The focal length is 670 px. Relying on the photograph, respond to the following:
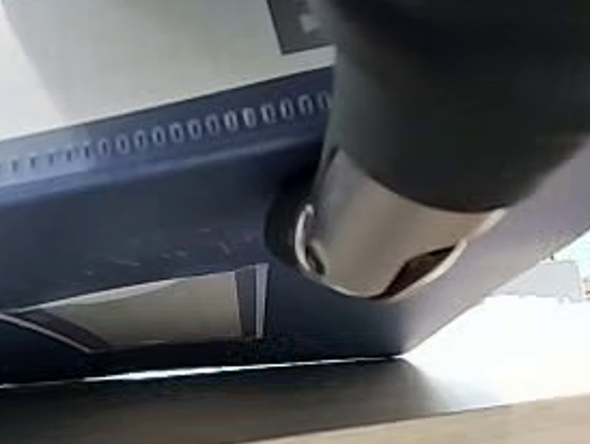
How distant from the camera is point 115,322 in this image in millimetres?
164

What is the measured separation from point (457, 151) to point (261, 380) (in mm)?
167

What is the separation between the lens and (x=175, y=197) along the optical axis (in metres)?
0.106

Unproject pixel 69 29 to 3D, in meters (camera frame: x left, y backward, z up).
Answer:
(0.036, -0.105, 0.032)

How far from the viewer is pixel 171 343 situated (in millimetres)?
197

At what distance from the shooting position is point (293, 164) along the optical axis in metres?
0.107

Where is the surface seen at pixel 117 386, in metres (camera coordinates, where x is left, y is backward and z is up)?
(0.059, -0.219, -0.055)

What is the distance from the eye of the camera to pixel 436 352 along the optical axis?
27.5 cm

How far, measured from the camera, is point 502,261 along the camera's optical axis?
186mm

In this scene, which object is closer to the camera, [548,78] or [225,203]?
[548,78]

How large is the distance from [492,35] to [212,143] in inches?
1.95

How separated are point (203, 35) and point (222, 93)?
1.1 centimetres

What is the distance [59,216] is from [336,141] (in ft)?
0.151

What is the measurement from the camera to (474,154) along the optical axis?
73 millimetres

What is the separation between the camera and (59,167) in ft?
0.316

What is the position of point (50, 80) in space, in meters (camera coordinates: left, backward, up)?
(0.038, -0.100, 0.022)

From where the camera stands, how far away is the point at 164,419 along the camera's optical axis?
0.164 metres

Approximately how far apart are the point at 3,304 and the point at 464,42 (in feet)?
0.359

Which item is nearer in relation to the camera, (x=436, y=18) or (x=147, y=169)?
(x=436, y=18)

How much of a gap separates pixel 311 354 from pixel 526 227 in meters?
0.106
